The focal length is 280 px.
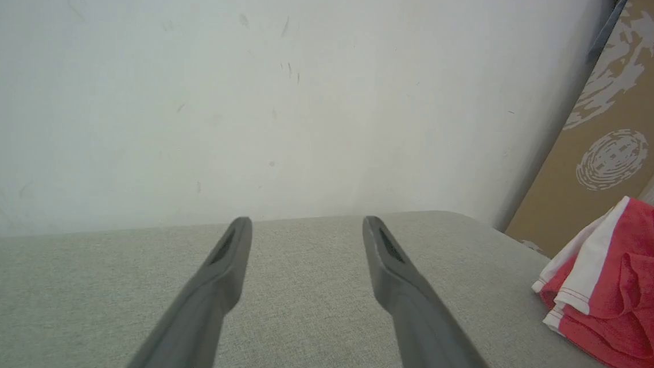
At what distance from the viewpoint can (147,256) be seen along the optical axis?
271mm

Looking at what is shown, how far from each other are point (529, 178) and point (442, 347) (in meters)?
1.153

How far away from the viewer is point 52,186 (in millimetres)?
376

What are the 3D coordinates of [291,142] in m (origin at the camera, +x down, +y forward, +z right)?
(-0.076, 0.522, -0.065)

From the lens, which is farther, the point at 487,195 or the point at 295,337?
the point at 487,195

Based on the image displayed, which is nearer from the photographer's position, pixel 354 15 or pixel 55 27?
pixel 55 27

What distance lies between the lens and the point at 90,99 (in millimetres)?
363

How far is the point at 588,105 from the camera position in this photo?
0.813 metres

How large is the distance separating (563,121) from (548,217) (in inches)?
12.75

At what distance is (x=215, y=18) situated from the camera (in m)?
0.398

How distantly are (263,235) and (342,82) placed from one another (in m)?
0.321

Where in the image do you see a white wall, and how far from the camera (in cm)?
(238, 100), 45.3 cm

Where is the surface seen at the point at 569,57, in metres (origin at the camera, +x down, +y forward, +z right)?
(-0.363, 0.822, 0.696)

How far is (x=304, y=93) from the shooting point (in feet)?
1.638

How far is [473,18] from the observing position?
1.993 feet

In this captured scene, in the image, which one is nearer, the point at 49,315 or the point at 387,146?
the point at 49,315

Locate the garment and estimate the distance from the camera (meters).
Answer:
(623, 295), 0.256 meters

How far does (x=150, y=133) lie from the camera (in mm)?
412

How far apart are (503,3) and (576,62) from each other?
0.421 meters
